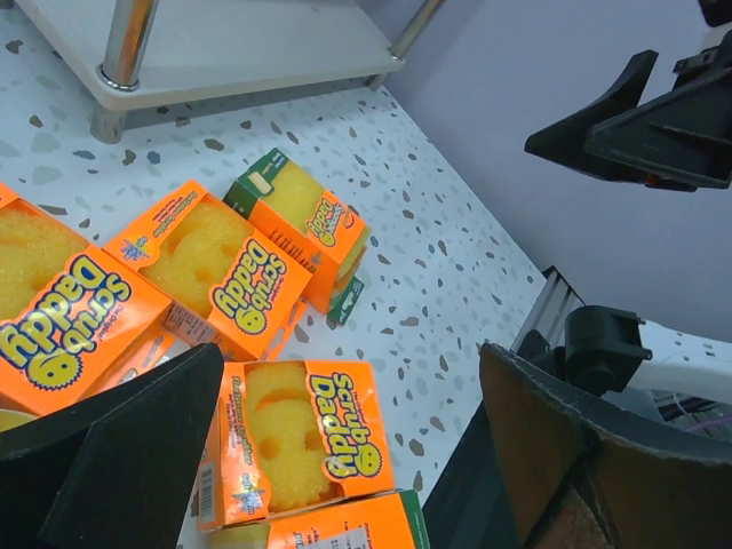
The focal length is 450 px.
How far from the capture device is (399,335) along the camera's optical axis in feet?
1.60

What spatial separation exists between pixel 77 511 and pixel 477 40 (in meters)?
0.78

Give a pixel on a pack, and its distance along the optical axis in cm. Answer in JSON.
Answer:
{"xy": [292, 442], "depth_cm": 31.4}

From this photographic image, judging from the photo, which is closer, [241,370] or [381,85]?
[241,370]

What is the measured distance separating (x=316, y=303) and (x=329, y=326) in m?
0.03

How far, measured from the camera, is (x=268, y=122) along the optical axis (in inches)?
21.12

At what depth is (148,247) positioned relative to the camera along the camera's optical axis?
31.9 cm

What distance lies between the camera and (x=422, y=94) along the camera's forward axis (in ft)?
2.55

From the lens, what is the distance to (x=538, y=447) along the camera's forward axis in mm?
98

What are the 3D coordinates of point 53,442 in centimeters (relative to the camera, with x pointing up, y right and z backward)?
(-2.7, -5.2, -7.2)

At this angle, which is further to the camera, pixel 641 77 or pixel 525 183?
pixel 525 183

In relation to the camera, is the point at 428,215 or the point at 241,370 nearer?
the point at 241,370

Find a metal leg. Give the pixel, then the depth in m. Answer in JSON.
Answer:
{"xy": [124, 47], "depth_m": 0.325}

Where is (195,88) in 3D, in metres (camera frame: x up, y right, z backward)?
(0.171, -0.161, -0.399)

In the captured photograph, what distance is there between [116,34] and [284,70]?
0.21 m

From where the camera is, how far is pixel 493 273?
670 millimetres

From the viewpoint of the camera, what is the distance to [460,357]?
1.731ft

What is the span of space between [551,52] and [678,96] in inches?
18.55

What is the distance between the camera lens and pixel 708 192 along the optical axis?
62.4cm
